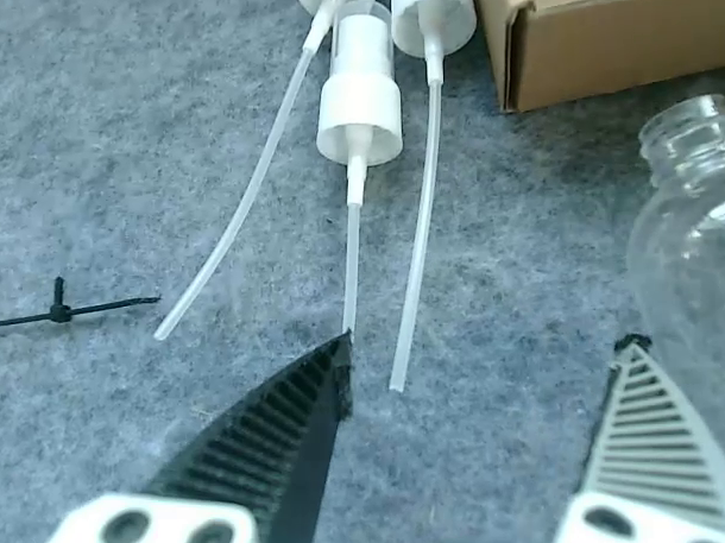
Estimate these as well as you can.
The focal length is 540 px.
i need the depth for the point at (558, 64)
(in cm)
12.6 cm from the camera.

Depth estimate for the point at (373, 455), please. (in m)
The point at (373, 455) sits about 0.136 m away.

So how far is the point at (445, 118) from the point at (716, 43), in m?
Best guess: 0.066 m.

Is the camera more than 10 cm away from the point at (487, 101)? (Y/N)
Y

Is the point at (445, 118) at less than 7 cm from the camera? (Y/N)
N

